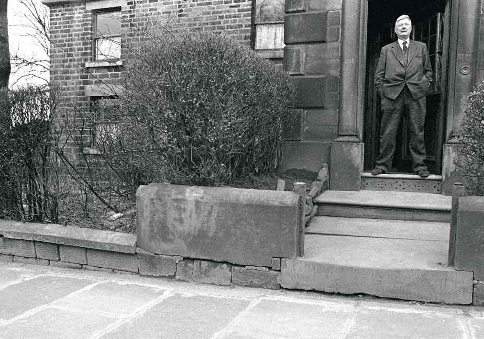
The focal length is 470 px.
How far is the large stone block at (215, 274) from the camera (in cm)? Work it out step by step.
Edges: (194, 269), (231, 273)
Real size ≈ 34.3 cm
Size in the image = √((231 − 194)² + (273 − 269)²) = 37 px
Distance from the camera = focal length × real size / size in the image = 470 × 34.3 / 37 = 435.7 cm
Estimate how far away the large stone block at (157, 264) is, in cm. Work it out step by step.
Edges: (138, 263), (176, 267)
Real size ≈ 37.6 cm
Size in the image = √((176 − 138)² + (267 − 263)²) = 38 px
Distance from the camera = focal length × real size / size in the image = 470 × 37.6 / 38 = 465.1 cm
